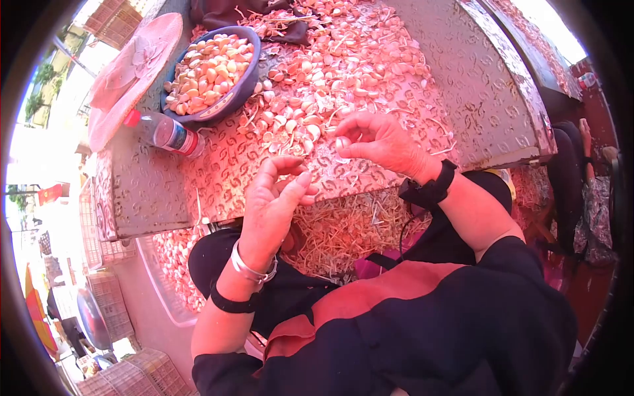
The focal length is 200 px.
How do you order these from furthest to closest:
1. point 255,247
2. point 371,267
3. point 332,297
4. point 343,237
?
point 343,237 → point 371,267 → point 332,297 → point 255,247

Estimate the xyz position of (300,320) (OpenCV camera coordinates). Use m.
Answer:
(-0.026, 0.194, 0.304)

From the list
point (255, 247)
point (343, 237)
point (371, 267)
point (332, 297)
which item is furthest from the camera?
point (343, 237)

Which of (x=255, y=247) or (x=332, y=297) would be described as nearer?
(x=255, y=247)

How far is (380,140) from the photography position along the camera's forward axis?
0.241 metres

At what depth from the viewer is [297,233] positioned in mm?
750

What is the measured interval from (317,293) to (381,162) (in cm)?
31.6

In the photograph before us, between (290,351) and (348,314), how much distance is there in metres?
0.104

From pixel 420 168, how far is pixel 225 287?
0.937 feet

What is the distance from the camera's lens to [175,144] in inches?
12.97

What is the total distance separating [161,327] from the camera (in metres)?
1.022

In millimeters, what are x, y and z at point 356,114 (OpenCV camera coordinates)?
(54, -119, 243)

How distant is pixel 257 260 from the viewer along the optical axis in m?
0.206

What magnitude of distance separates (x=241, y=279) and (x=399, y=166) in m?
0.237

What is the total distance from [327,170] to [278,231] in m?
0.221

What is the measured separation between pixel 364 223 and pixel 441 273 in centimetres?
45.4

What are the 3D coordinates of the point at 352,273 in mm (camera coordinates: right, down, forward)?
(137, 253, 719)

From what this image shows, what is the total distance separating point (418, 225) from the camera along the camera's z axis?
68.7cm

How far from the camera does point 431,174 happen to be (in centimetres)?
23.9

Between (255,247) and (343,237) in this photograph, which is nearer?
(255,247)

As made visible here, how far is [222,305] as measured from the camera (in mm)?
208

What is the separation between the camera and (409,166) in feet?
0.796

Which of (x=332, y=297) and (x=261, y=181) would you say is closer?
(x=261, y=181)
